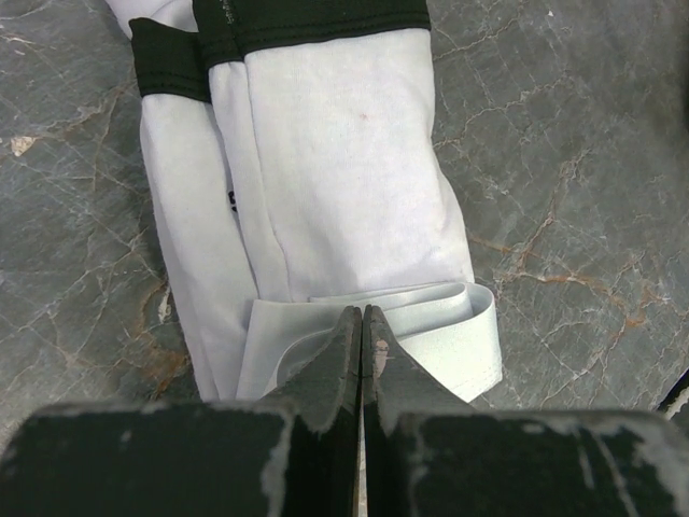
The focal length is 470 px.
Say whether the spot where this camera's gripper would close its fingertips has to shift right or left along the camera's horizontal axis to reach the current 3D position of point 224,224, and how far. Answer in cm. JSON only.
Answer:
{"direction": "left", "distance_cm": 4.0}

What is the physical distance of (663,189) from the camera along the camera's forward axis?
24.2 centimetres

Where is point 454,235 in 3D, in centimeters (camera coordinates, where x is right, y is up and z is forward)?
(3.9, 0.8, 16.3)

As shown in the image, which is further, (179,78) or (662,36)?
(662,36)

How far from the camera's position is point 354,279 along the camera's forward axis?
14.7 cm

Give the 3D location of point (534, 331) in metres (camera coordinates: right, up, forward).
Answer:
(0.080, -0.031, 0.192)

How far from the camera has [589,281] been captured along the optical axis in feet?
0.686

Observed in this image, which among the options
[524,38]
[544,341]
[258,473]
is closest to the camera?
[258,473]

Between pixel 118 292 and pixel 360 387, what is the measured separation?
0.084 metres

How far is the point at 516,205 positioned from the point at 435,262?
2.57 inches

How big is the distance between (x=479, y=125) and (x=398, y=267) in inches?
3.41

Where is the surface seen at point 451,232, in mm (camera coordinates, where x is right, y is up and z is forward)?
(38, 9, 163)

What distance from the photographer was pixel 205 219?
13.1 centimetres

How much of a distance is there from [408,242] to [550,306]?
0.282 ft

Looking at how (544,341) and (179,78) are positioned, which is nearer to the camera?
(179,78)

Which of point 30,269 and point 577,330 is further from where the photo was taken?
point 577,330

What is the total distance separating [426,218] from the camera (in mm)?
157

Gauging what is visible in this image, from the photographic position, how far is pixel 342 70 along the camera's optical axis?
0.475 feet

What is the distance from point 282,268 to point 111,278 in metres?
0.049

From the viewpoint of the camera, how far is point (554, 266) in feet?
0.664

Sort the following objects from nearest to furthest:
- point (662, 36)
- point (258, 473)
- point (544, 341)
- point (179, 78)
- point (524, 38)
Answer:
point (258, 473) → point (179, 78) → point (544, 341) → point (524, 38) → point (662, 36)

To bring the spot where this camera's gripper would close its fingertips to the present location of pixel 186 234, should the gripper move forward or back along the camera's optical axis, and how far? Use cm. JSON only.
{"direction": "back", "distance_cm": 2.1}

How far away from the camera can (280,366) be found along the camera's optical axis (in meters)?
0.135

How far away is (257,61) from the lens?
13.3 centimetres

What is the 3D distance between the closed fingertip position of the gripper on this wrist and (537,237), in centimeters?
9.9

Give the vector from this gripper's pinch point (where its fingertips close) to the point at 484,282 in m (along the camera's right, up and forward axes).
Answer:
(0.051, 0.009, 0.037)
